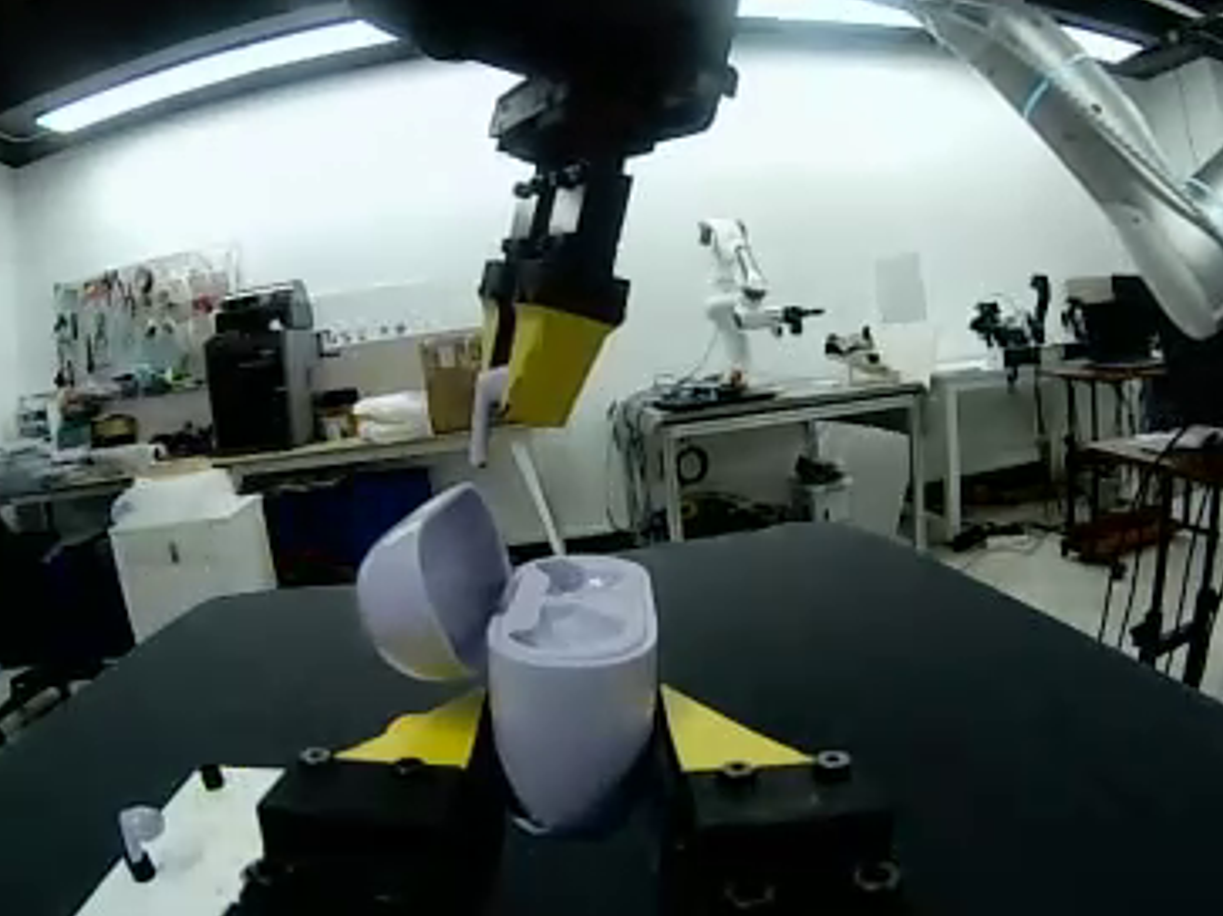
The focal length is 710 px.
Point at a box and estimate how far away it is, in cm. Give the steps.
Position in the image: (449, 355)
Endpoints: (449, 335), (449, 432)
Span in the image = 432 − 335 = 97 px
Physical span ≈ 34.5 cm
Depth = focal length × physical span / span in the image = 710 × 34.5 / 97 = 252.5 cm
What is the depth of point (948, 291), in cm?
313.3
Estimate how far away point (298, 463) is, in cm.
248.0
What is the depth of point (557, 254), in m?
0.189
